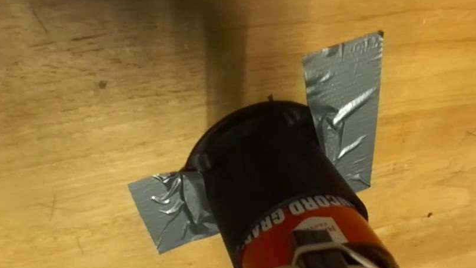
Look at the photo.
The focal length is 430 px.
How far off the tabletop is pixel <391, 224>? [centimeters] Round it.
0 centimetres
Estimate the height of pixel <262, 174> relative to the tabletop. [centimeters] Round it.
4 centimetres
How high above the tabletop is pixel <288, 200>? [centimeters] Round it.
6 centimetres
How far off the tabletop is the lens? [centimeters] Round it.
20 centimetres
